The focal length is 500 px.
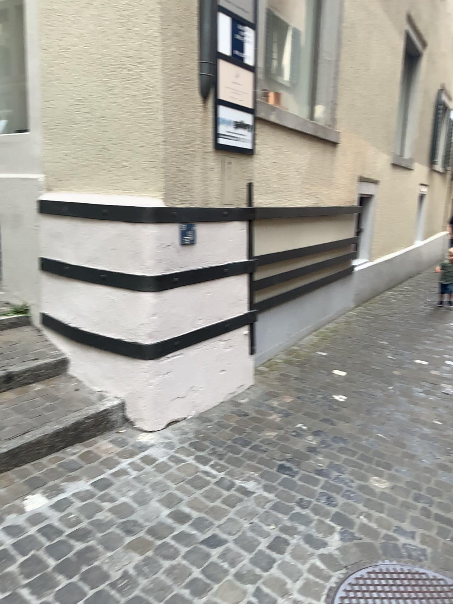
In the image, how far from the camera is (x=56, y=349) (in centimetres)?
301

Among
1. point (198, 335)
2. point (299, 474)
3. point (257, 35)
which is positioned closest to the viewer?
point (299, 474)

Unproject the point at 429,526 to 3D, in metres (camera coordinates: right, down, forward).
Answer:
(0.91, 1.03, 2.22)

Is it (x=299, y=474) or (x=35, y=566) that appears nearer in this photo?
(x=35, y=566)

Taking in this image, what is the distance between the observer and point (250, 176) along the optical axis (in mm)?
3424

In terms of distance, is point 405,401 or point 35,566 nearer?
point 35,566

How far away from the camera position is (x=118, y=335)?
2.70m

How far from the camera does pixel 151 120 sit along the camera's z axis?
8.40 ft

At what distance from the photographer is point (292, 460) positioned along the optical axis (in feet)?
8.52

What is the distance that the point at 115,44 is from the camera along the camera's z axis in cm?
262

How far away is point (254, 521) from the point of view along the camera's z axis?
2.10m

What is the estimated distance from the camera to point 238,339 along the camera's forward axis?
3.35 m

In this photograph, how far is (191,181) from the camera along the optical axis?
277 centimetres

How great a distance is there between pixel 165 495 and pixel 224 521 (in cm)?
29

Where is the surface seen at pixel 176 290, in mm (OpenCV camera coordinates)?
(-268, -28, 2756)

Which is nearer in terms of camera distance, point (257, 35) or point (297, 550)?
point (297, 550)

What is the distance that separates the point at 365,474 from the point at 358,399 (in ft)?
3.32

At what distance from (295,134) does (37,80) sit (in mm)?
2082

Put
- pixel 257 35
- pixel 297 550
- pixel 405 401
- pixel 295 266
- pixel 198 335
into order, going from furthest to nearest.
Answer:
pixel 295 266
pixel 405 401
pixel 257 35
pixel 198 335
pixel 297 550

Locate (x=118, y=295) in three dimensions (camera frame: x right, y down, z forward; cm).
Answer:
(-57, 0, 265)

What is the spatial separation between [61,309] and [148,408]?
0.83 meters

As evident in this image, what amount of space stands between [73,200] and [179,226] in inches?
26.6

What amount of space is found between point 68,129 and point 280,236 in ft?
6.35
